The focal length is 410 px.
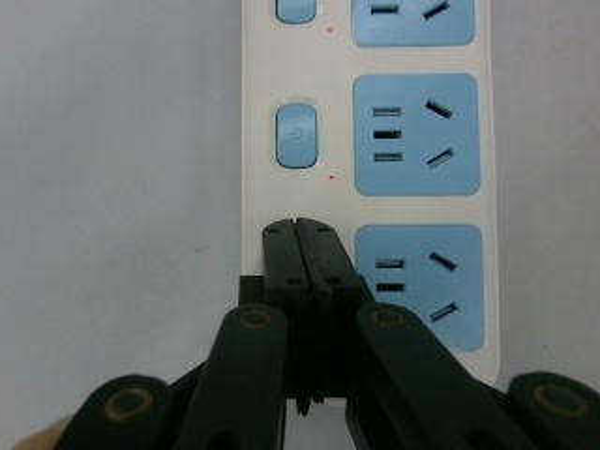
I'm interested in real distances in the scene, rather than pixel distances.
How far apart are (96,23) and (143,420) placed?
14.7 cm

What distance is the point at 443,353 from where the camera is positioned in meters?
0.065

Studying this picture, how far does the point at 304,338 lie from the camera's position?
0.256ft

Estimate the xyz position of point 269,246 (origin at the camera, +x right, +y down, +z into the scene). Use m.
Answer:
(-0.007, 0.005, 0.088)

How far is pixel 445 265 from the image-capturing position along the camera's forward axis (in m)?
0.118

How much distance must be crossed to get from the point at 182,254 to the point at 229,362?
0.087 m

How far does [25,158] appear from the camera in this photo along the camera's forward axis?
5.48 inches

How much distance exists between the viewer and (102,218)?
0.458 feet

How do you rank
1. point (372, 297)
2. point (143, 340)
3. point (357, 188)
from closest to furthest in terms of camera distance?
1. point (372, 297)
2. point (357, 188)
3. point (143, 340)

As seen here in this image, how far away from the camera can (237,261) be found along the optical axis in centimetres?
14.2

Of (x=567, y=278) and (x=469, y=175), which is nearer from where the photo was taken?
(x=469, y=175)

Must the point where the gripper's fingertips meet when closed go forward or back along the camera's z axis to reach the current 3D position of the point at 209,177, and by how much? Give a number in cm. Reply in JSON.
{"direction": "forward", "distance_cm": 2.9}

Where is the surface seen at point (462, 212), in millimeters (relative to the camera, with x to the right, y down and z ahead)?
(45, -3, 119)

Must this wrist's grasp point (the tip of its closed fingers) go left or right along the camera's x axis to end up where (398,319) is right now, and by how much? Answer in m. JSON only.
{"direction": "right", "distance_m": 0.018}

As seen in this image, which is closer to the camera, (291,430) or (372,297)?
(372,297)

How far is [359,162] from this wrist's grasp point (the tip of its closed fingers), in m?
0.031

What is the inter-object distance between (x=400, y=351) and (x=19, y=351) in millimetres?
137

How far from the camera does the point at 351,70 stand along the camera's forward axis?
0.119 meters

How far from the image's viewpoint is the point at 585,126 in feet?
0.497

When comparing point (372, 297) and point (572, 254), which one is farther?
point (572, 254)

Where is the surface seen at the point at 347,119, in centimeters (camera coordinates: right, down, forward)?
(1.3, -3.0, 11.8)

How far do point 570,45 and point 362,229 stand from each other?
0.108 metres

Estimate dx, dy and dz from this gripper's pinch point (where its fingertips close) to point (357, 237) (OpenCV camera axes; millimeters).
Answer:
(17, -4, 3)

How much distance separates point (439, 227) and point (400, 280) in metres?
0.018

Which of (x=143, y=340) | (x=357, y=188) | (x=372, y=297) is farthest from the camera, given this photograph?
(x=143, y=340)

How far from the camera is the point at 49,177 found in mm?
139

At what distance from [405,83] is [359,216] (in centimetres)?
4.0
